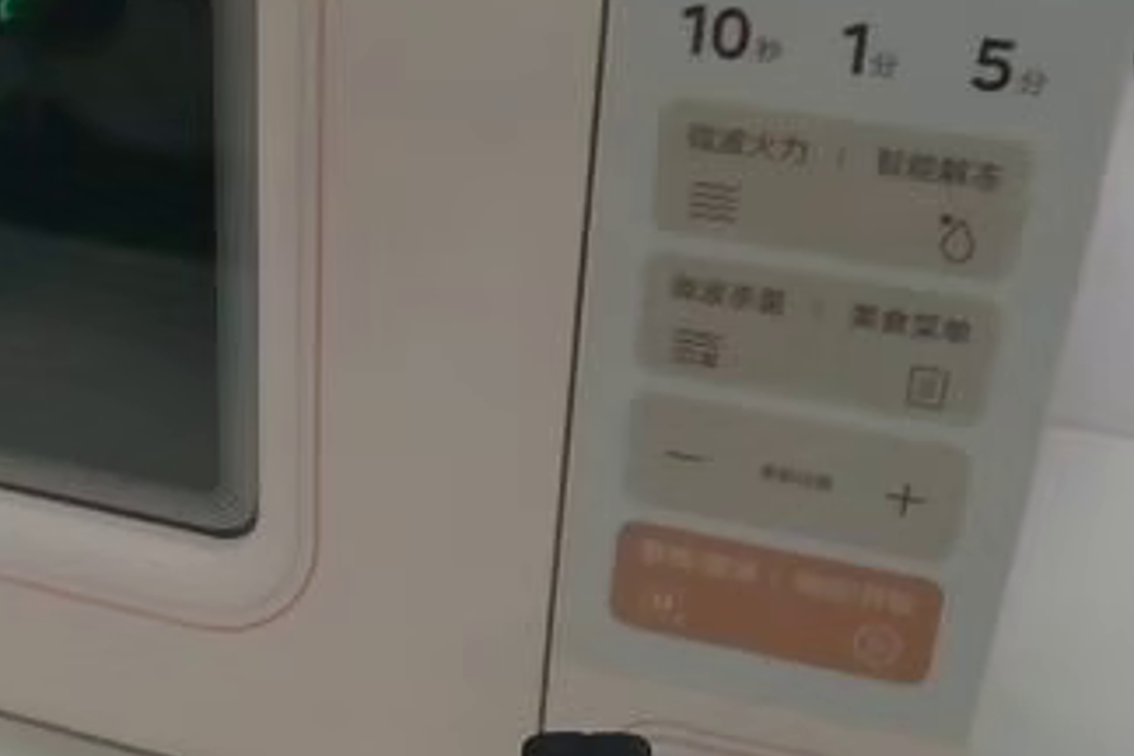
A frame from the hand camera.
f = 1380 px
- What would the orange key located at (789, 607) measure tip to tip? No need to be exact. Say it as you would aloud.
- six centimetres
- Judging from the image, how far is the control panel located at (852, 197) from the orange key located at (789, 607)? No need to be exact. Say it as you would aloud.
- eight centimetres
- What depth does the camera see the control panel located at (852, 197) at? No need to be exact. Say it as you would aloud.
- twenty-two centimetres
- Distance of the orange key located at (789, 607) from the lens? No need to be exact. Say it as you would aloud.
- twenty-five centimetres
